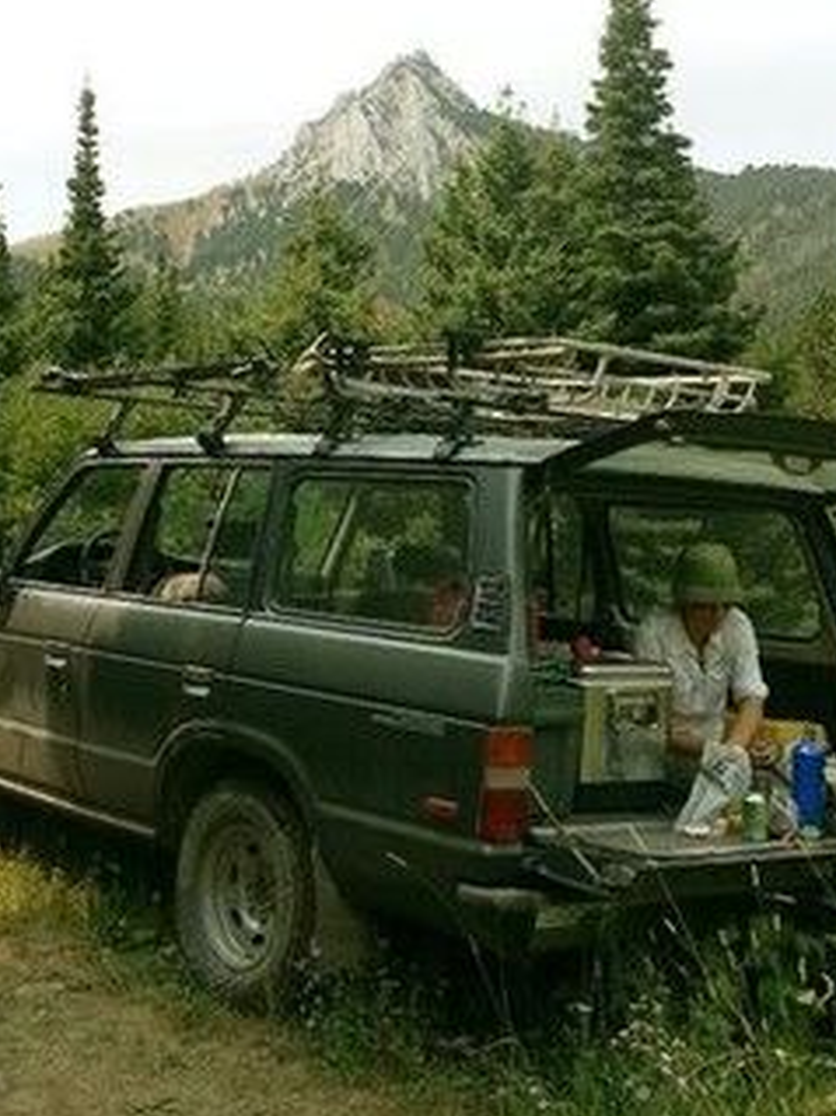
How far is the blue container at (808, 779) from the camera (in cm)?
592.6
